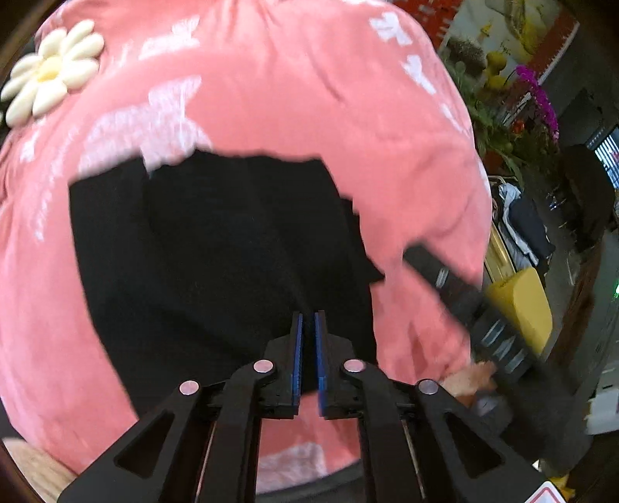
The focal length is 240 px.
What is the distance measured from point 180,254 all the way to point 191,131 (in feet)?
0.674

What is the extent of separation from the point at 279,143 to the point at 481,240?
367 millimetres

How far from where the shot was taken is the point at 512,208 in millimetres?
760

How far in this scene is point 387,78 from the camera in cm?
38.4

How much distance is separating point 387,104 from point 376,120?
56 millimetres

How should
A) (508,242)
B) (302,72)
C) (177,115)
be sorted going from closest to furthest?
(177,115)
(302,72)
(508,242)

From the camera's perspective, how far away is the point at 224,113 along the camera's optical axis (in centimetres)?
28.9

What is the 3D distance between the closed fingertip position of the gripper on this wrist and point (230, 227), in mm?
94

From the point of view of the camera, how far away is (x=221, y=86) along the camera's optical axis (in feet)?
1.054

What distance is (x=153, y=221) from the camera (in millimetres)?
165

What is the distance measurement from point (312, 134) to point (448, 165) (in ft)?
0.768

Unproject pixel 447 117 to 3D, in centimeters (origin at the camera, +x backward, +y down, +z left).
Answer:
(-37.7, -29.6, -28.7)

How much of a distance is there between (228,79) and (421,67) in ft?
1.497

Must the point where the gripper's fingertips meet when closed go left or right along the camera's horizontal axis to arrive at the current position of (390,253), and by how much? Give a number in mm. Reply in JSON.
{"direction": "right", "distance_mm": 96}

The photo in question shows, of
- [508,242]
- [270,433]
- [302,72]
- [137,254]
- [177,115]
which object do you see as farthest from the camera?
[508,242]

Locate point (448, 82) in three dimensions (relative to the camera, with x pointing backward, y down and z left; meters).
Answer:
(-0.417, -0.460, -0.360)

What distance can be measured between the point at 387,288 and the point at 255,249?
0.502ft

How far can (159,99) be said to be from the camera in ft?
0.914

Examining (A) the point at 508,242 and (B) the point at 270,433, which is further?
(A) the point at 508,242

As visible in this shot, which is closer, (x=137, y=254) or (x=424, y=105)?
(x=137, y=254)

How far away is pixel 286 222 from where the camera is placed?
18.6 centimetres

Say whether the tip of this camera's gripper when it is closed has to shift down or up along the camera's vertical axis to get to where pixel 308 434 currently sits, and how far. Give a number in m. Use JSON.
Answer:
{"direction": "down", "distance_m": 0.139}

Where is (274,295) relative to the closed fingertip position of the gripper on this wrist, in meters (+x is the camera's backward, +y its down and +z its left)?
(-0.027, -0.010, 0.024)

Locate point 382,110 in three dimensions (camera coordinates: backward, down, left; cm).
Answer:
(-36.7, -27.5, -13.3)

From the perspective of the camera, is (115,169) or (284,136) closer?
(115,169)

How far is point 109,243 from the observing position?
0.144 meters

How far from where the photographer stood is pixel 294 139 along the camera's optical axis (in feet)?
1.007
